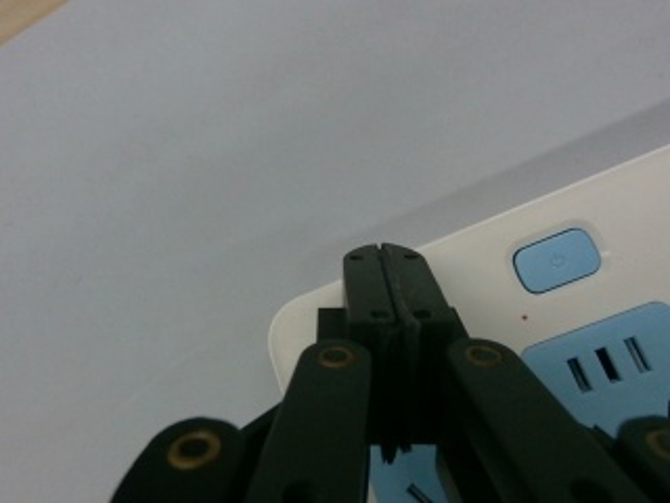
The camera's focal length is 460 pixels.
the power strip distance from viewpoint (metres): 0.101
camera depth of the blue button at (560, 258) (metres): 0.105
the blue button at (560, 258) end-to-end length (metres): 0.019
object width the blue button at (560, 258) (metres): 0.011
